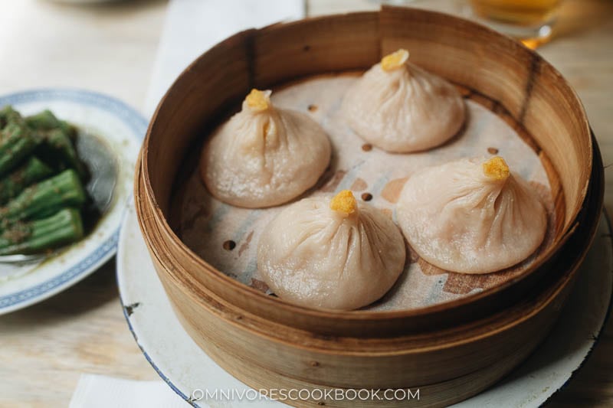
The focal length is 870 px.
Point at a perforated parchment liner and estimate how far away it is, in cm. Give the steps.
Location: (366, 182)
Opposite edges: (176, 213), (544, 176)
Apparent size = sqrt((544 - 176)^2 + (213 - 176)^2) = 370 px
Physical size: about 17.6 cm
Distance = focal length * physical size / apparent size = 870 * 17.6 / 370 = 41.4 cm
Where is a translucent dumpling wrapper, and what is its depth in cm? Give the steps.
Location: (331, 252)
Opposite edges: (257, 254), (404, 252)
Apparent size = sqrt((404 - 257)^2 + (254 - 252)^2) = 147 px
Physical size: about 6.2 cm
Distance = focal length * physical size / apparent size = 870 * 6.2 / 147 = 36.7 cm
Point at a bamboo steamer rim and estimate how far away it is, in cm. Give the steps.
Location: (360, 315)
Opposite edges: (145, 233), (590, 150)
Apparent size = sqrt((590 - 145)^2 + (233 - 150)^2) = 453 px
Physical size: about 16.6 cm
Distance = focal length * physical size / apparent size = 870 * 16.6 / 453 = 31.9 cm
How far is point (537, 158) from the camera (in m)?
0.414
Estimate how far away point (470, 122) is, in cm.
43.7
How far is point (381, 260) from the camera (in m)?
0.364
